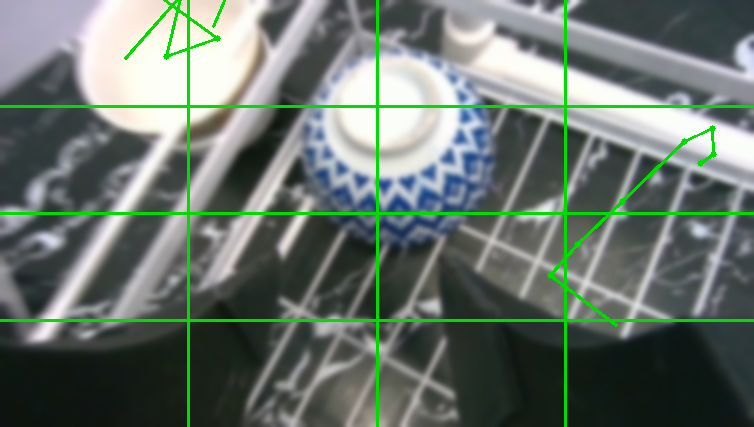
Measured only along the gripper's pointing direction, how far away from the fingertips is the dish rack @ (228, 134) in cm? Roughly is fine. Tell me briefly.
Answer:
Estimated 6 centimetres.
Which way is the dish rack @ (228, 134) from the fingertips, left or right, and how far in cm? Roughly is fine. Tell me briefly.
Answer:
Probably 6 centimetres left.
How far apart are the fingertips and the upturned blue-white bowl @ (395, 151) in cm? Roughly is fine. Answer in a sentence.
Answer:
The gap is 6 centimetres.
